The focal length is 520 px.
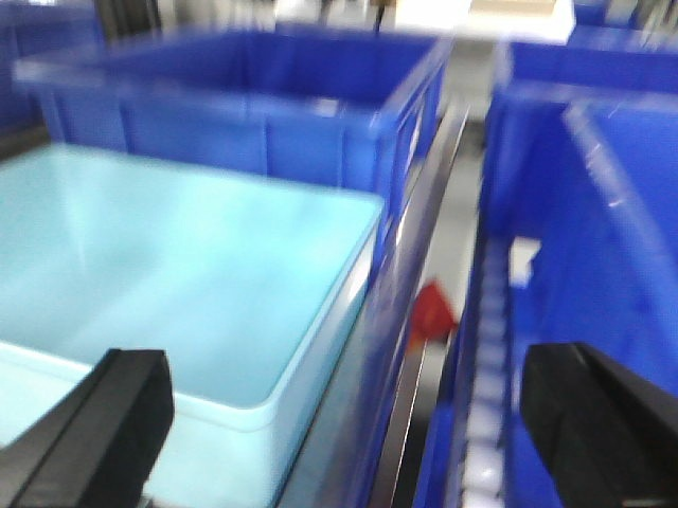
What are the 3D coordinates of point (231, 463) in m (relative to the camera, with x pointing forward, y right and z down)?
(0.259, -0.053, 0.112)

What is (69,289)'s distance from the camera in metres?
0.456

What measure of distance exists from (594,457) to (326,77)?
835 millimetres

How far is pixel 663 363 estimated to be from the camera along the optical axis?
0.211 meters

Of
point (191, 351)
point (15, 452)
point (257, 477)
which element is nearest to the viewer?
point (15, 452)

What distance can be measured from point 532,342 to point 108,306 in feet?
1.197

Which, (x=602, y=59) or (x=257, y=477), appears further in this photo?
(x=602, y=59)

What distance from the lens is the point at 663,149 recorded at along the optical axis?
0.506 metres

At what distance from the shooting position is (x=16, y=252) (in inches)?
18.12

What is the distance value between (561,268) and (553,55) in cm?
55.3

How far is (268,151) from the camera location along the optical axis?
460mm

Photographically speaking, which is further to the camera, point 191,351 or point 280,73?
point 280,73

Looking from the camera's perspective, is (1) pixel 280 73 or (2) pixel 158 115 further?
(1) pixel 280 73

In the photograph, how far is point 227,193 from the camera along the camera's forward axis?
449 millimetres

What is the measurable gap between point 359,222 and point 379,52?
0.490 m

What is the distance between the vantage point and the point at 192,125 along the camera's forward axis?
47.0 centimetres

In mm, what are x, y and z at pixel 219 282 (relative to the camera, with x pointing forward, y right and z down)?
(476, -108, 41)

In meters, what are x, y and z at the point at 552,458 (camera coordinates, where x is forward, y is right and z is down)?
(0.102, 0.041, 0.043)

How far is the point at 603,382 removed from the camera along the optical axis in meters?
0.098

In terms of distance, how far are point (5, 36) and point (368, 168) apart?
2.168 feet

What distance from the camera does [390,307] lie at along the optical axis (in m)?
0.441

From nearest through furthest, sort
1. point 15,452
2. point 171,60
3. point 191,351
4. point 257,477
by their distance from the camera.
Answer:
point 15,452, point 257,477, point 191,351, point 171,60

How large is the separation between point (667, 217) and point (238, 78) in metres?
0.634
